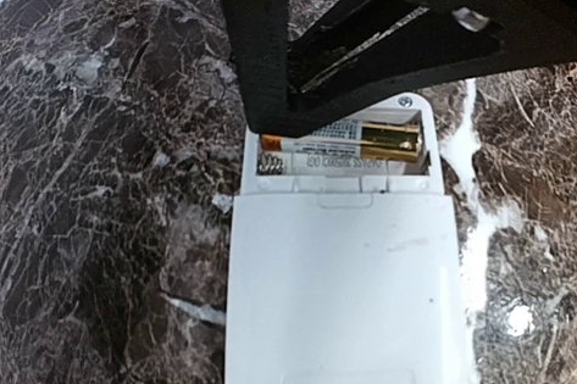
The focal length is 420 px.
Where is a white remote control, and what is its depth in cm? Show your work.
Location: (344, 321)
Edge pixels: (227, 316), (465, 316)
Size in the image = 465 - 227 = 238 px
True size ≈ 5.3 cm
Depth = focal length × true size / size in the image = 420 × 5.3 / 238 = 9.4 cm
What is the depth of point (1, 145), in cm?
11.0
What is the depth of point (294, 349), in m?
0.087
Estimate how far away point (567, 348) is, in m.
0.117
